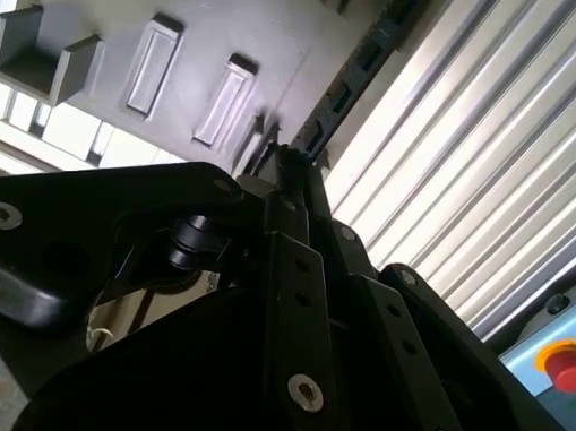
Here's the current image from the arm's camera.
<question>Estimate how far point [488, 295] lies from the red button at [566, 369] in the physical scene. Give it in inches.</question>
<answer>2.7</answer>
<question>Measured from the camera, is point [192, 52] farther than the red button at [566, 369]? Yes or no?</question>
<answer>no</answer>
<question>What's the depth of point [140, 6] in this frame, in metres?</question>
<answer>0.238</answer>
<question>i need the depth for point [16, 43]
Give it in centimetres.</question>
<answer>22.8</answer>
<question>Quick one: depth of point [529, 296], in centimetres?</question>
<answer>35.8</answer>
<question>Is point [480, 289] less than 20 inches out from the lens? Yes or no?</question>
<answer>yes</answer>
